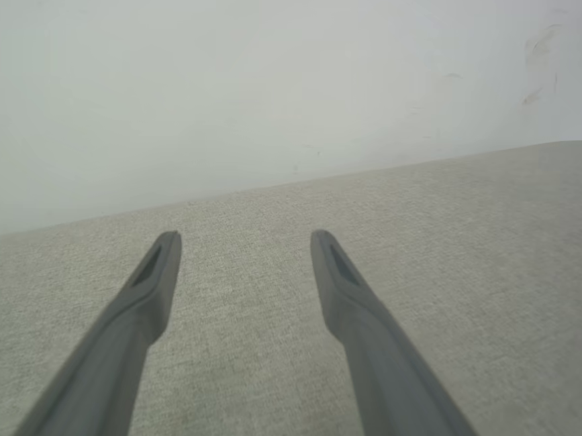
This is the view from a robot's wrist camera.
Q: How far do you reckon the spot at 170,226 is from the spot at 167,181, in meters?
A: 0.206 m
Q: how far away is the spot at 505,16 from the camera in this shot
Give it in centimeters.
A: 54.1 cm
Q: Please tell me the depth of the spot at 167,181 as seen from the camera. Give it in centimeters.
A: 45.6 cm
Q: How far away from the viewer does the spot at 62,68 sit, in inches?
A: 13.7 in
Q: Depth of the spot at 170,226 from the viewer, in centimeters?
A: 27.3 cm
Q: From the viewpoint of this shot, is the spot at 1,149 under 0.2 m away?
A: No
